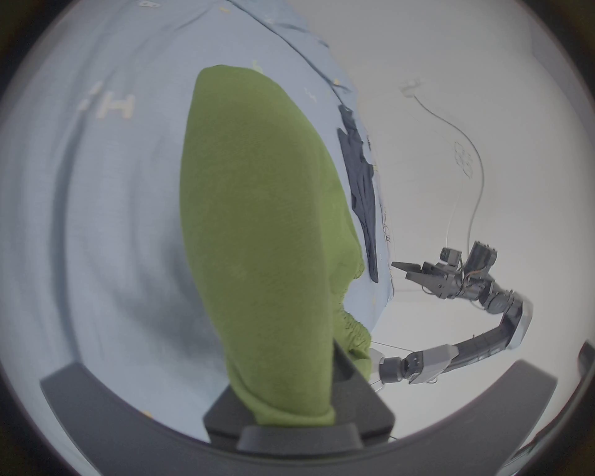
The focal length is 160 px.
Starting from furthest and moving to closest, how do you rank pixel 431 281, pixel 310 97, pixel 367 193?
1. pixel 367 193
2. pixel 310 97
3. pixel 431 281

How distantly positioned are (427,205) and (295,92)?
33.46 inches

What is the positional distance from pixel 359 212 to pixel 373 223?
0.548 ft

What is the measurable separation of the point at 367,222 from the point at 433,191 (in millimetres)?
608

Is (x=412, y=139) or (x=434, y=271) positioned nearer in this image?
(x=434, y=271)

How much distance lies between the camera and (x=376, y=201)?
76.4 centimetres

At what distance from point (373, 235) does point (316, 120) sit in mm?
397

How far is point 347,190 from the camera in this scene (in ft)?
1.370

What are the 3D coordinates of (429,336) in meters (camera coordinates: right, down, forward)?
(0.801, 0.595, 0.698)

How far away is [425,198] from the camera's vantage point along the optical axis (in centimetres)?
72.1

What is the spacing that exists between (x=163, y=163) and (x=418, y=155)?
3.680ft

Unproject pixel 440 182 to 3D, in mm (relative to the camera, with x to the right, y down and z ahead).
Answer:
(779, -300, 666)

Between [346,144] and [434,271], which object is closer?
[434,271]

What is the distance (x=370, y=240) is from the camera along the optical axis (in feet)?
1.540

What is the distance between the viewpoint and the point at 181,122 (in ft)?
0.334

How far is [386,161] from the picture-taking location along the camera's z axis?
87.0cm

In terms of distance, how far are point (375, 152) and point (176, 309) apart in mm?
1186

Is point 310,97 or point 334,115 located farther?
point 334,115

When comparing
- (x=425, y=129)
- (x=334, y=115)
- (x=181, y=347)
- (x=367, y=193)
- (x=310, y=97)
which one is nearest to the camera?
(x=181, y=347)

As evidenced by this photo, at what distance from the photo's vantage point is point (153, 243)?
3.41 inches

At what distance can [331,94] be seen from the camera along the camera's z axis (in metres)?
0.494

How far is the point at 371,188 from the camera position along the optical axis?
2.116 feet

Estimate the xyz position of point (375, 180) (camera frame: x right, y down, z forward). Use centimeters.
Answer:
(46.2, -34.2, 86.1)
